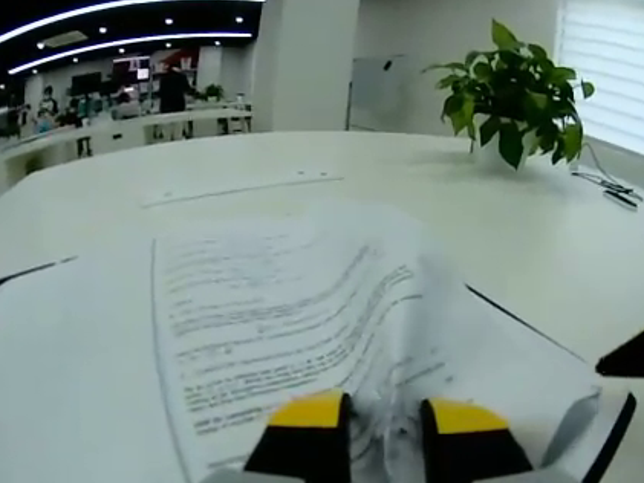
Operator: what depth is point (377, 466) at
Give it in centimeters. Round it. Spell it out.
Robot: Nine centimetres
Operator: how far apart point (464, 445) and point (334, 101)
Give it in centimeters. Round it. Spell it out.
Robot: Three hundred two centimetres
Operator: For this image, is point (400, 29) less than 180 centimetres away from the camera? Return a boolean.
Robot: False
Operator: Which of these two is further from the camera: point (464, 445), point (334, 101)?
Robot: Point (334, 101)
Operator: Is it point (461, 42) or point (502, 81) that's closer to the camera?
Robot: Point (502, 81)
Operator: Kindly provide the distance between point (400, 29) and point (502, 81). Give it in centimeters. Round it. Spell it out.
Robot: Three hundred three centimetres
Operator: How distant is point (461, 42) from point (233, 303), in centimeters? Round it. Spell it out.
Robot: Three hundred six centimetres
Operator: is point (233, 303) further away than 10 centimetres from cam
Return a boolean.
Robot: True
